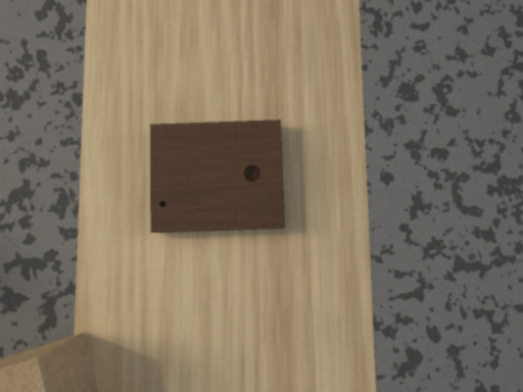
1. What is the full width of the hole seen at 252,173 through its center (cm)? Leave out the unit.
1.1
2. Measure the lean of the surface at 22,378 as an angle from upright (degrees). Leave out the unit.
90
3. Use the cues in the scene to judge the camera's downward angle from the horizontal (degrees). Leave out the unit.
84
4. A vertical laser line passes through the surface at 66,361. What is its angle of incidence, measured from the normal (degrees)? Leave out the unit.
90
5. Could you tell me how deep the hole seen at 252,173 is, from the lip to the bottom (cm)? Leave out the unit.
0.5
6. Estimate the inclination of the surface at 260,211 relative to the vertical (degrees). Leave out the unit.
90
